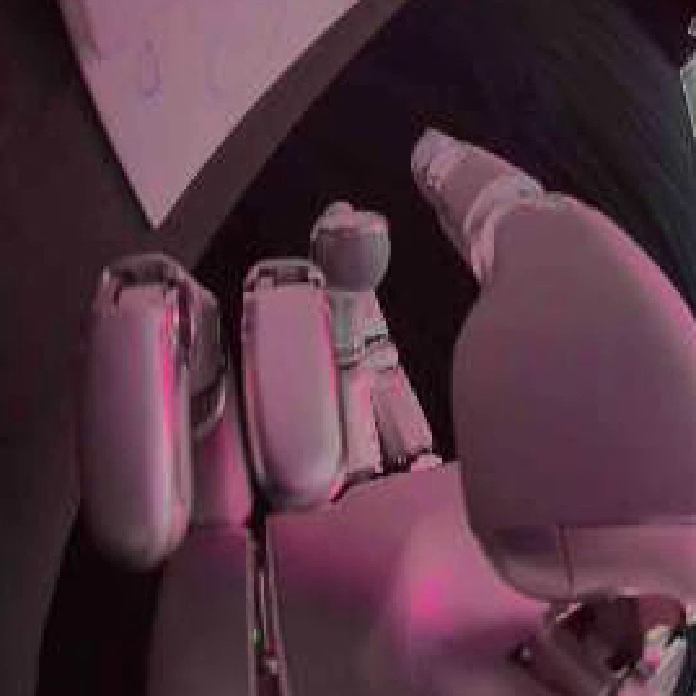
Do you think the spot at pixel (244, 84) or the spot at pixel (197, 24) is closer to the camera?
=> the spot at pixel (197, 24)
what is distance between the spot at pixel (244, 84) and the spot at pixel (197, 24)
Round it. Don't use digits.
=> seven centimetres
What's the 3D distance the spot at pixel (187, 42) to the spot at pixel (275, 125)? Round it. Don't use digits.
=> eighteen centimetres
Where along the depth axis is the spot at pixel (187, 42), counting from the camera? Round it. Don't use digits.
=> thirteen centimetres
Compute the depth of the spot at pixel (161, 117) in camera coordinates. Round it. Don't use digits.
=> fifteen centimetres
